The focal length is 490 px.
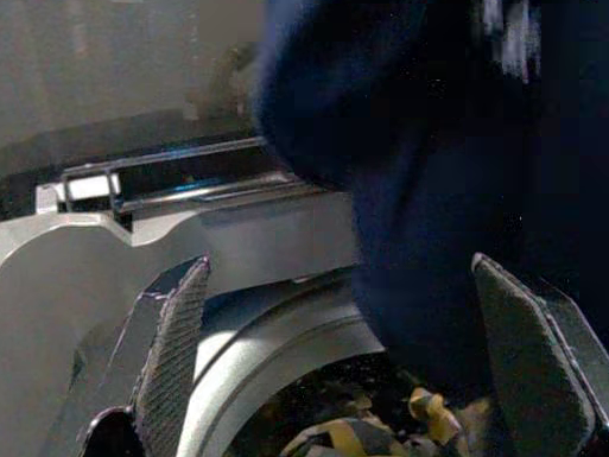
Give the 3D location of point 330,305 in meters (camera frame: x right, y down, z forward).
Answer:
(0.022, 0.066, 0.420)

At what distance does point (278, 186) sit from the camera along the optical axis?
320 mm

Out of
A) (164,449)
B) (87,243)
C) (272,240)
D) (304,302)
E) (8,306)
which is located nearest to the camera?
(164,449)

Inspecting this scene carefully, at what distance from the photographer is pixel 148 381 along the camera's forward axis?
0.070m

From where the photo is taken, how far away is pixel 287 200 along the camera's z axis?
0.321m

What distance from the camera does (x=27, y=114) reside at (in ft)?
0.886

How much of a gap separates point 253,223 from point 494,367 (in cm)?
23.5

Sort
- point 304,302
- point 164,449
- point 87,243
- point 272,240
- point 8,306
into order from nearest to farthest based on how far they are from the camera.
point 164,449 < point 8,306 < point 87,243 < point 272,240 < point 304,302

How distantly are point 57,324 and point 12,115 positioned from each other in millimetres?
124

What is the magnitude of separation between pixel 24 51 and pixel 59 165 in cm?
6.9

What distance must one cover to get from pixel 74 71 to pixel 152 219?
97 millimetres

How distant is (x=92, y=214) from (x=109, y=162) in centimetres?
3.7

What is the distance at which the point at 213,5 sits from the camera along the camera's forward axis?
0.277 metres

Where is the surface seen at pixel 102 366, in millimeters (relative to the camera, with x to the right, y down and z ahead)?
(-30, 21, 71)

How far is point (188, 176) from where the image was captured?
12.09 inches

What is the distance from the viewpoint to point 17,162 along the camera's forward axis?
0.281 m

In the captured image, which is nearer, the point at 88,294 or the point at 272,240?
the point at 88,294

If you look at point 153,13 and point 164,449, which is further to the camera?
point 153,13

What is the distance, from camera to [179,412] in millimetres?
86

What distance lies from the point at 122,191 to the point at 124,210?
0.013 meters

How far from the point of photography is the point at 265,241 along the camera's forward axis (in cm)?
33.5

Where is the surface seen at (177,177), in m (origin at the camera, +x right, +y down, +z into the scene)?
(-0.082, -0.033, 0.305)

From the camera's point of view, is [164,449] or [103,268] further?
[103,268]
